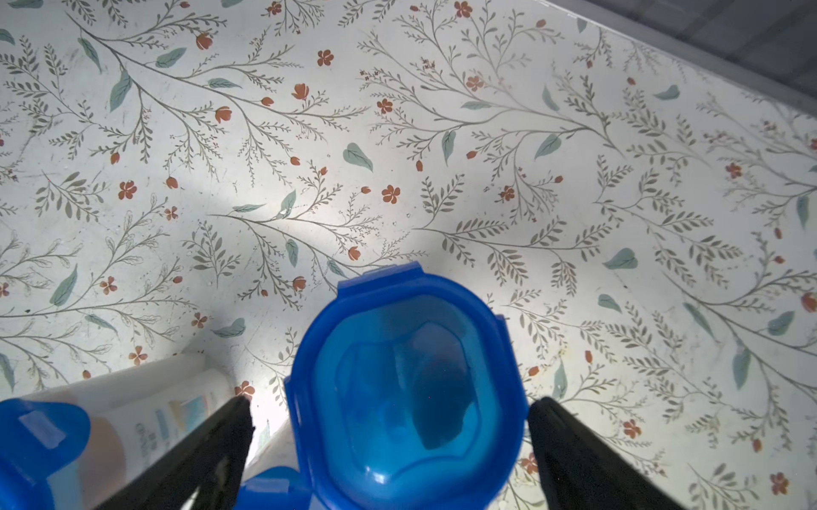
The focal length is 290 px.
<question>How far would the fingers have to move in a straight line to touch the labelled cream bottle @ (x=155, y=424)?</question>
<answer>Close to 15.1 cm.</answer>
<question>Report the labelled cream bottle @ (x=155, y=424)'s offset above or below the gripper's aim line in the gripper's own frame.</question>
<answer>Move 6.2 cm down.</answer>
